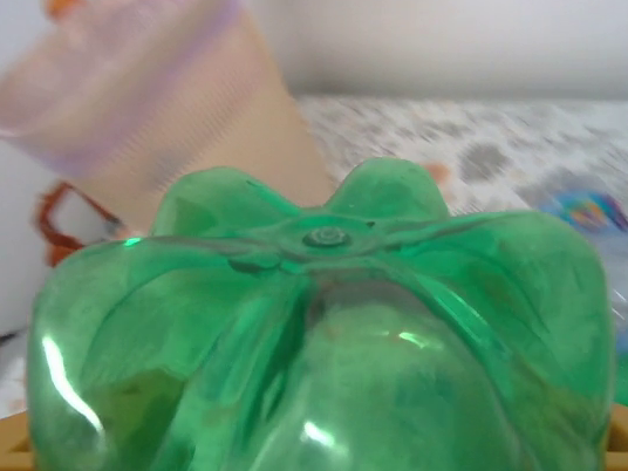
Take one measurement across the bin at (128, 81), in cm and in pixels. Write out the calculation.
Actual size ≈ 22.2 cm
Opposite edges: (60, 172), (273, 61)
Size in pixels = √((273 - 60)² + (172 - 61)²) = 240 px
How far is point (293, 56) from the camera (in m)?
0.79
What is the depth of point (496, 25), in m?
0.55
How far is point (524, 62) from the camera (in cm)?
57.3
